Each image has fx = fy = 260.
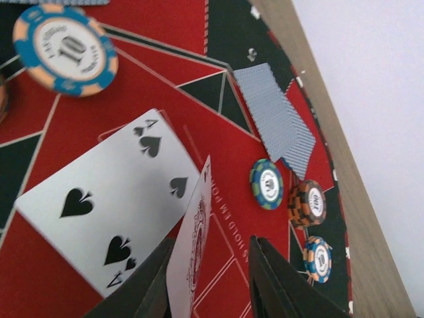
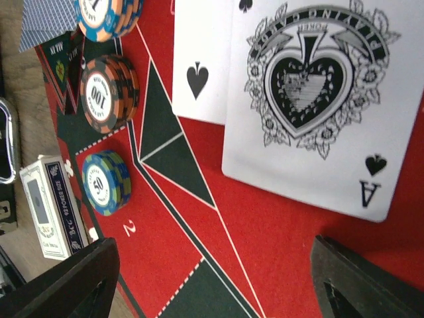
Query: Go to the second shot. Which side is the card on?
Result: right
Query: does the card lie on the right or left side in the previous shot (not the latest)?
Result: left
